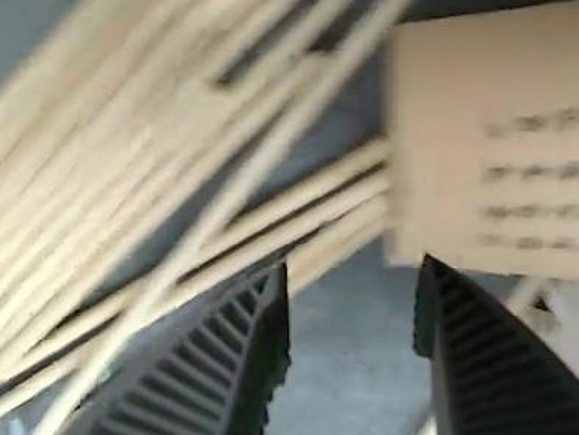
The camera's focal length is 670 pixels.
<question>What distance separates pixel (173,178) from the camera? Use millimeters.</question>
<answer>190 mm from the camera.</answer>
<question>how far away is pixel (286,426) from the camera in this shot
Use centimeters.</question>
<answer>I'd estimate 24.0 cm.</answer>
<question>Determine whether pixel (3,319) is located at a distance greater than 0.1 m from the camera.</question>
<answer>yes</answer>
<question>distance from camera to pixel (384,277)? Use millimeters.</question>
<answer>Its depth is about 209 mm.</answer>
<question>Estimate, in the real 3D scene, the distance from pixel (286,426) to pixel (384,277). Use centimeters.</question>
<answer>About 6.9 cm apart.</answer>
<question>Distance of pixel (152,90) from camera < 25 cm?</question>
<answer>yes</answer>
